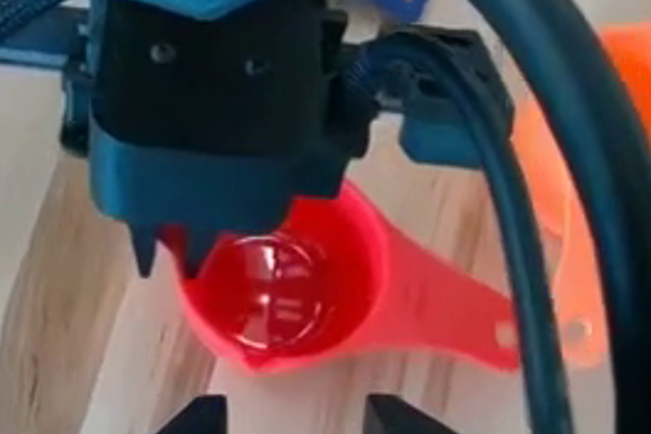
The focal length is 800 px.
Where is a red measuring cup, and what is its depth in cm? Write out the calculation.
Position in the image: (329, 289)
Edges: (181, 282), (469, 276)
Apparent size = sqrt((469 - 181)^2 + (282 - 276)^2) = 288 px
Physical size ≈ 11.3 cm
Distance = focal length * physical size / apparent size = 800 * 11.3 / 288 = 31.4 cm
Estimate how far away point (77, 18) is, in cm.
23.0
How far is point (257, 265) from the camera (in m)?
0.315
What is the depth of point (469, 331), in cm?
31.1
